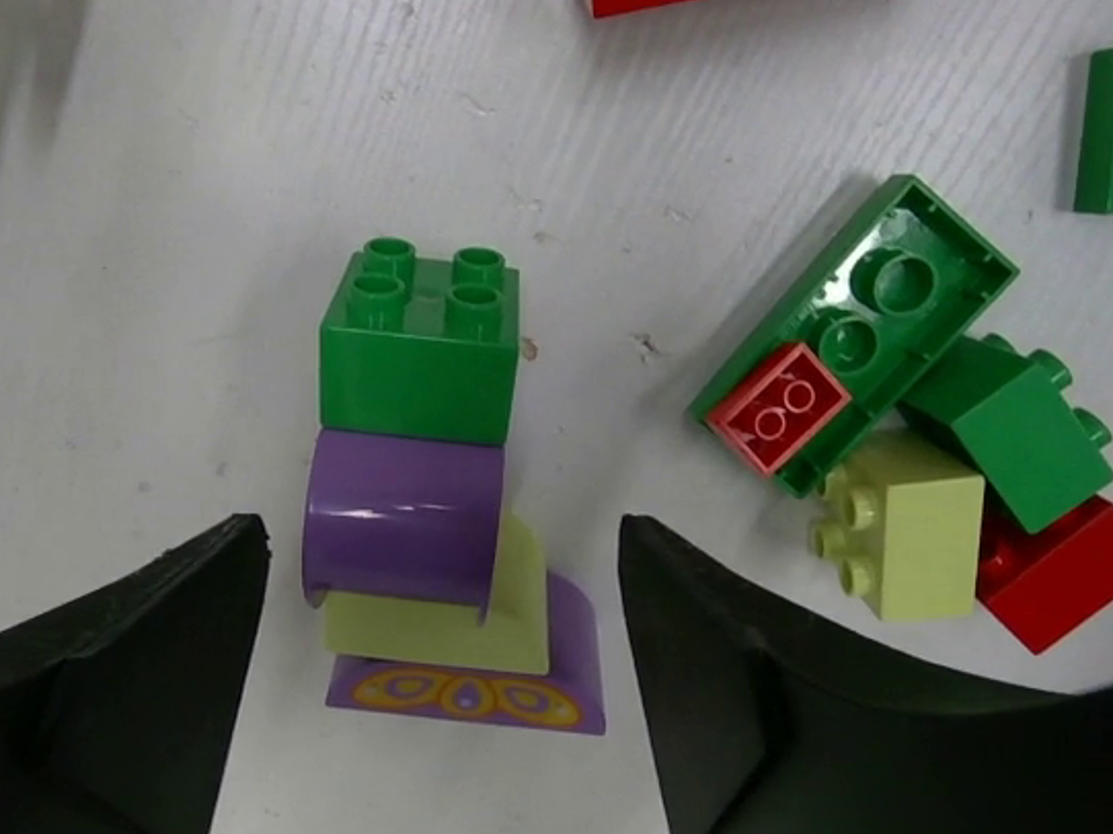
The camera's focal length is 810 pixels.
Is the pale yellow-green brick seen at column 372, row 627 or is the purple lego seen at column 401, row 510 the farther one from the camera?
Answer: the pale yellow-green brick
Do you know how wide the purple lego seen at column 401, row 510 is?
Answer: 3.1 cm
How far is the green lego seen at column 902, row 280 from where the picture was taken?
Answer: 16.6 cm
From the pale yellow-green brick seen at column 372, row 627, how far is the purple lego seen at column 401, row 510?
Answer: 3.8 cm
